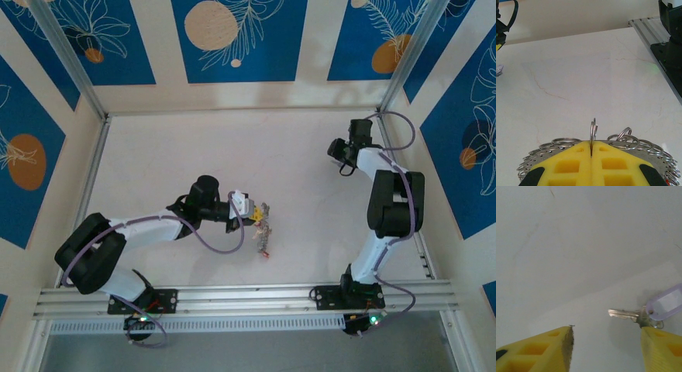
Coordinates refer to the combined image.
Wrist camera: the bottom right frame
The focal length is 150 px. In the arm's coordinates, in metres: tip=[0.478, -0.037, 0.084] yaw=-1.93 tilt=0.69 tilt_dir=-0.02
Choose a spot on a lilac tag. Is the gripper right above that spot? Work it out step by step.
Lilac tag: at (667, 302)
Going straight down, the gripper lands at: (623, 322)
Offset right in the picture ≈ 0.044 m
Offset up in the picture ≈ 0.021 m
Picture right, in the arm's axes = (cos(yaw), sin(yaw)) = (cos(-1.93), sin(-1.93)) = (-0.352, -0.936)
Picture up, in the arm's axes = (-sin(yaw), cos(yaw)) = (0.936, -0.352)
Move = offset right · picture right + offset up · picture up = 0.044 · (-0.352, -0.936) + 0.021 · (0.936, -0.352) = (0.004, -0.049) m
Goal = tip + move = (0.478, -0.037) + (0.004, -0.049) = (0.482, -0.086) m
Length of the move = √(0.004² + (-0.049)²) = 0.049 m
Lined up (within 0.02 m)? 0.049 ≥ 0.02, so no
